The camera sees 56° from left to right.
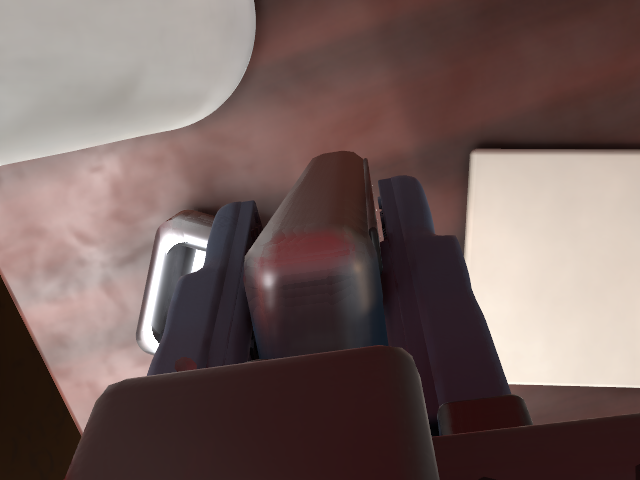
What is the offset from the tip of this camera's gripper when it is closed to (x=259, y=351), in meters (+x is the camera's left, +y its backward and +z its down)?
(0.013, 0.045, 0.023)

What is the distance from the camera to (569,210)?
30.4cm

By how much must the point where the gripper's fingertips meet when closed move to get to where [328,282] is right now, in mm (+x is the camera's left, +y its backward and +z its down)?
(0, 54, 9)

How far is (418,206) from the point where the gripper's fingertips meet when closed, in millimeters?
32

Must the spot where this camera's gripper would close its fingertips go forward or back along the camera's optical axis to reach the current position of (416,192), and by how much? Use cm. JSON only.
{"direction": "back", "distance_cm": 1.9}

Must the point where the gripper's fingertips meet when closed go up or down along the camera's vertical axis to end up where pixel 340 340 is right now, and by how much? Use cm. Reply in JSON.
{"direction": "down", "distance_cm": 2.0}

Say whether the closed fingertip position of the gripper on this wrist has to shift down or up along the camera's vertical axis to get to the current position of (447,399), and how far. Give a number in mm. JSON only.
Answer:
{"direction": "down", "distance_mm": 25}

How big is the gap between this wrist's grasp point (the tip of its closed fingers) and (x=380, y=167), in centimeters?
16.2

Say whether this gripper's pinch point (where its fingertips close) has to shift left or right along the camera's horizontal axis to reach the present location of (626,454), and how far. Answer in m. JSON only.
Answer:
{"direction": "right", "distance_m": 0.032}

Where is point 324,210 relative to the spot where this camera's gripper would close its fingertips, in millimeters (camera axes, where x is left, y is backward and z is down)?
(0, 37, -4)

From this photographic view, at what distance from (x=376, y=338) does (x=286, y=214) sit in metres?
0.03

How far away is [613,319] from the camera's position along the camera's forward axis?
31.7cm

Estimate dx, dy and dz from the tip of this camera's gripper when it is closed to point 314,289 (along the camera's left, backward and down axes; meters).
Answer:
(0.002, 0.053, 0.010)

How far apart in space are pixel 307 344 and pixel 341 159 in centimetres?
11.6

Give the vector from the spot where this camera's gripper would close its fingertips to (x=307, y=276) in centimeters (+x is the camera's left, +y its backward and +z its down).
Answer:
(0.4, 5.4, 0.8)

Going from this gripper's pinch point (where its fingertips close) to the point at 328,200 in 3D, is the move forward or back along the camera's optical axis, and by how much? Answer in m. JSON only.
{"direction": "back", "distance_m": 0.026}

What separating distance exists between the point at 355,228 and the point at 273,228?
0.62 inches

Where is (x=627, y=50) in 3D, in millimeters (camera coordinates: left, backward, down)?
(-151, -292, -93)

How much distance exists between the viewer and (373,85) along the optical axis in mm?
303

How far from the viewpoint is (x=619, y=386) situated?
1.072 ft
